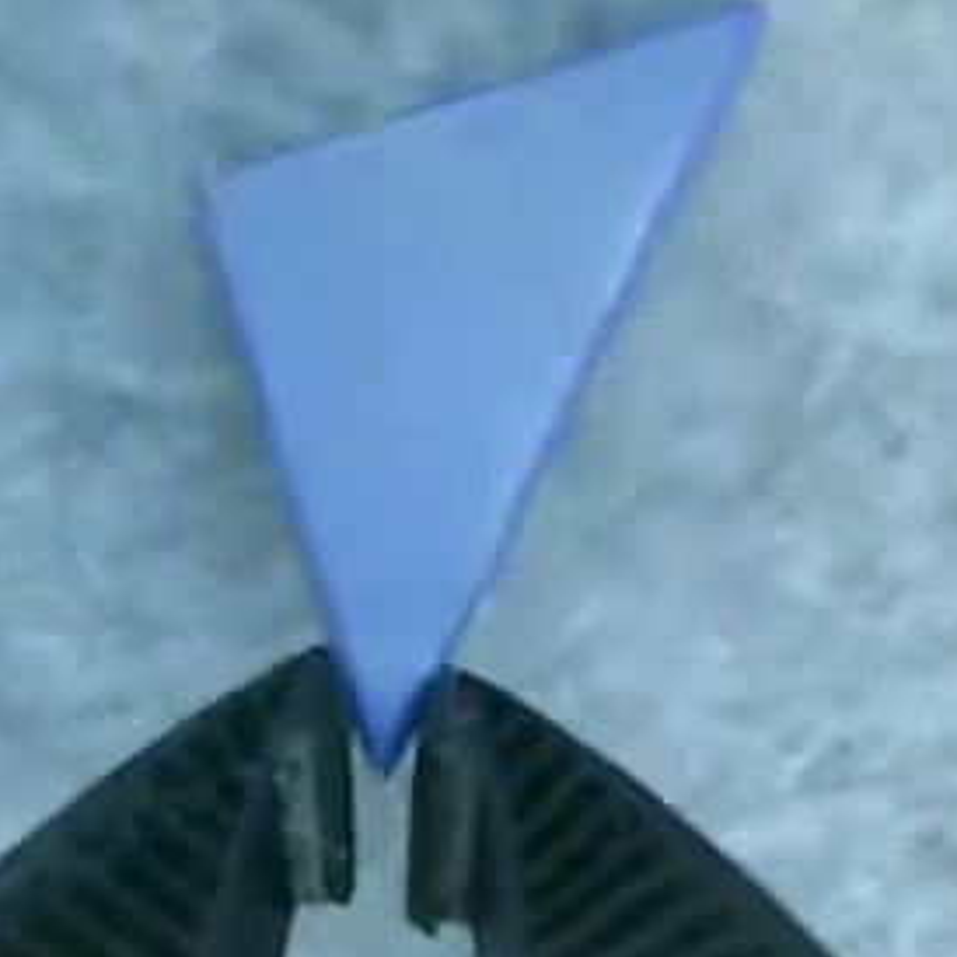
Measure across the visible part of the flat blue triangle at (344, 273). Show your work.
True size ≈ 3.3 cm
Edges: (204, 202), (578, 391)
Size in the image = √((578 − 204)² + (391 − 202)²) = 419 px
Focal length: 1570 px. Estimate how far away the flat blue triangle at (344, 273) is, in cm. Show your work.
Distance = focal length × true size ÷ size in the image = 1570 × 3.3 ÷ 419 = 12.4 cm
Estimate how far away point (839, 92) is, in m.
0.13
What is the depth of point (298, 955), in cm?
14.9
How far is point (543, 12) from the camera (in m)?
0.13
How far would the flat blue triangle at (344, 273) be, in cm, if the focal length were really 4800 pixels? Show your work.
Distance = focal length × true size ÷ size in the image = 4800 × 3.3 ÷ 419 = 37.8 cm
